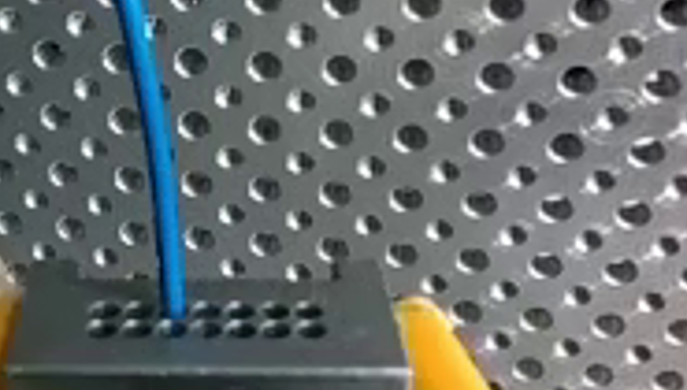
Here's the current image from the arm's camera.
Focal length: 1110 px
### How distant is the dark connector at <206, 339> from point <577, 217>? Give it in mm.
222 mm

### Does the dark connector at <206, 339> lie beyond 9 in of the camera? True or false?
false

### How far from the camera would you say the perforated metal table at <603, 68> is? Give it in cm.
29.6 cm

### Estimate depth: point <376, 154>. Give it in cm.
31.5 cm

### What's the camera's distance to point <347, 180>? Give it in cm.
32.1 cm

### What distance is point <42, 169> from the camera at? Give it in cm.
32.5 cm

